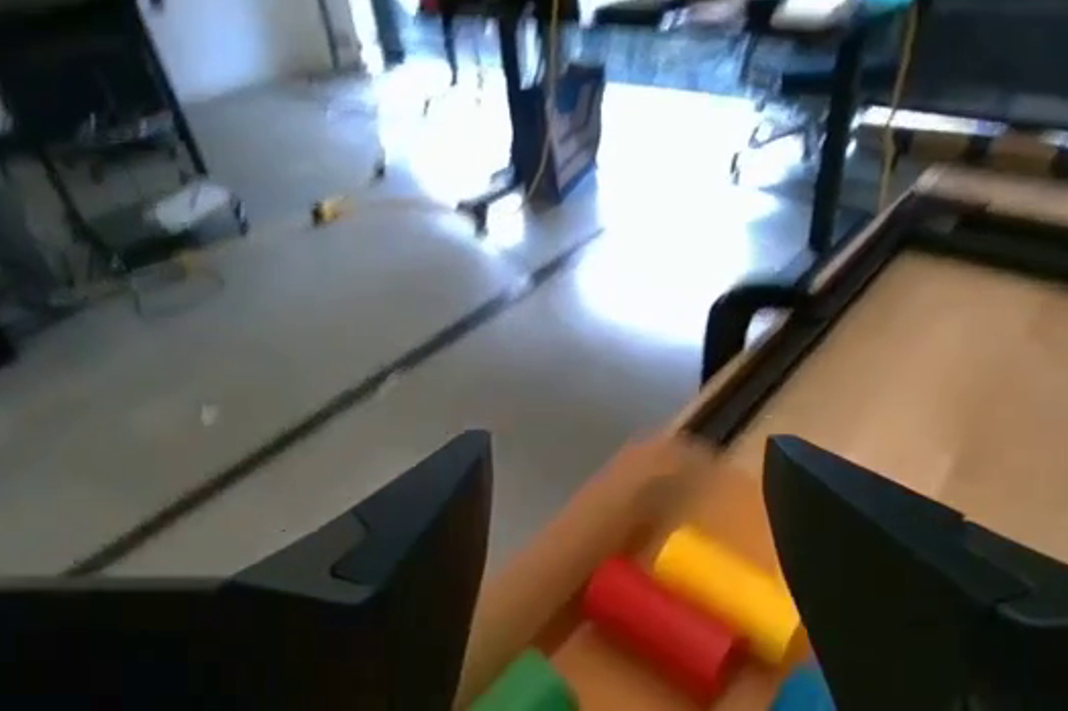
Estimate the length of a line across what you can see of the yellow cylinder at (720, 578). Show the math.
Actual size ≈ 6.0 cm
Opposite edges: (667, 538), (794, 634)
Apparent size = √((794 − 667)² + (634 − 538)²) = 159 px
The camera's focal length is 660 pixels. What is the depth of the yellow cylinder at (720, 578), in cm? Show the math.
Distance from the camera = focal length × actual size ÷ apparent size = 660 × 6.0 ÷ 159 = 24.9 cm
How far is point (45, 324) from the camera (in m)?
2.35
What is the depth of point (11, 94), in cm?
270.9
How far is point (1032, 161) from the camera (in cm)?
260.7
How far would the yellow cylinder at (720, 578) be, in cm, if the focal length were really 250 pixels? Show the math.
Distance from the camera = focal length × actual size ÷ apparent size = 250 × 6.0 ÷ 159 = 9.4 cm
